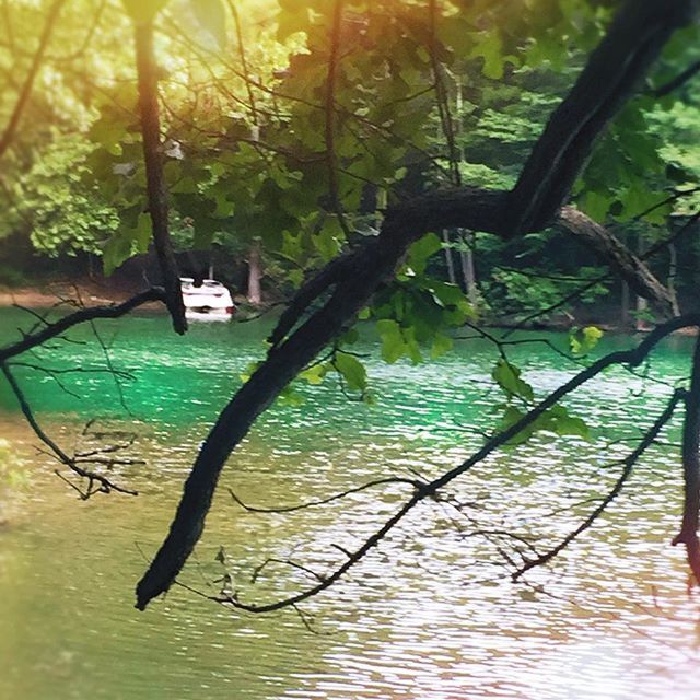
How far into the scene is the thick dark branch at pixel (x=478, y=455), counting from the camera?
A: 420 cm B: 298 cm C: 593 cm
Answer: A
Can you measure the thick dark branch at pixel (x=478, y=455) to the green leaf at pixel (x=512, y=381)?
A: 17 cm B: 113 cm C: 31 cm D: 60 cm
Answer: D
